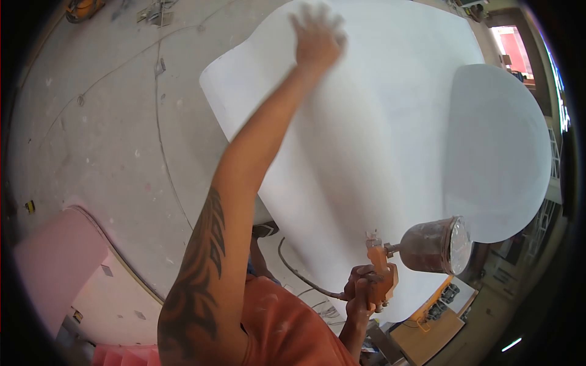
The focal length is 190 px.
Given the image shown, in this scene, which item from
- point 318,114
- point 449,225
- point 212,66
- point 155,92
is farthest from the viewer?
point 155,92

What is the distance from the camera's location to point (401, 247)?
22.9 centimetres

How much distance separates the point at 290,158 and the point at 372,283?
1.201ft

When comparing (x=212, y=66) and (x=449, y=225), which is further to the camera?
(x=212, y=66)

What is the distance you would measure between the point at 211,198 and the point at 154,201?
1.129 metres

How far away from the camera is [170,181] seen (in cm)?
101.6

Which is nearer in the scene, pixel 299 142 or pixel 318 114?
pixel 318 114

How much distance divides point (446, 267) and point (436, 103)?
53.5 centimetres

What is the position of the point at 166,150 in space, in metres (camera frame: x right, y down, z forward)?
(-0.770, -0.154, 0.980)

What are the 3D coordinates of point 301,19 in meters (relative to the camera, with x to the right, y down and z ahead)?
(0.024, -0.339, 0.303)

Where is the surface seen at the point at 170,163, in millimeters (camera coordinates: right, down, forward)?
(-754, -73, 1007)

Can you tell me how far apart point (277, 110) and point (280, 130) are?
0.034m

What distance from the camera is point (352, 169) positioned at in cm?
42.0

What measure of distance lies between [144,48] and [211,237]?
1428 mm

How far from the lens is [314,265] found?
65.0cm

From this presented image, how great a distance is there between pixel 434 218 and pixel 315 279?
52.9cm

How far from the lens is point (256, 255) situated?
3.006 feet

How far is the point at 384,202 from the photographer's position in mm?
425

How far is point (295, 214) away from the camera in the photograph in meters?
0.579

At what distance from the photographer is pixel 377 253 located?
0.242 meters

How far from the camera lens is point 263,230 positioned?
47.74 inches

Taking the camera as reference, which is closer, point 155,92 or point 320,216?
point 320,216

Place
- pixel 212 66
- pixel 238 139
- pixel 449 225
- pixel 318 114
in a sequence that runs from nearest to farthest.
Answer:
pixel 449 225
pixel 238 139
pixel 318 114
pixel 212 66
